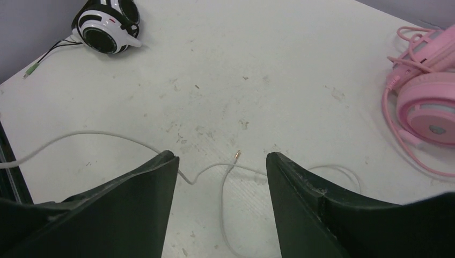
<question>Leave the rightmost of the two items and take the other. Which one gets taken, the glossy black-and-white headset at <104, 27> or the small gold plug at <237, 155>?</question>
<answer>The glossy black-and-white headset.</answer>
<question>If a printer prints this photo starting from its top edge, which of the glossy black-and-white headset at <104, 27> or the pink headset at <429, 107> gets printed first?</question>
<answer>The glossy black-and-white headset.</answer>
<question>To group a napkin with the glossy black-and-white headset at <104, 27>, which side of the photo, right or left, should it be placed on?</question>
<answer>Left.</answer>
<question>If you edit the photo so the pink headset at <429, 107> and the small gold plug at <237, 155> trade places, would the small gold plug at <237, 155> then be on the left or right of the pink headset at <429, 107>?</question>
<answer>Right.</answer>
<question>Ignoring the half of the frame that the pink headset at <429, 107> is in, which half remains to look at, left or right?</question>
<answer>Left.</answer>
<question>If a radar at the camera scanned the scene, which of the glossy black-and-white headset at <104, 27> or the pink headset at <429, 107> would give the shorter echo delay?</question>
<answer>The pink headset.</answer>
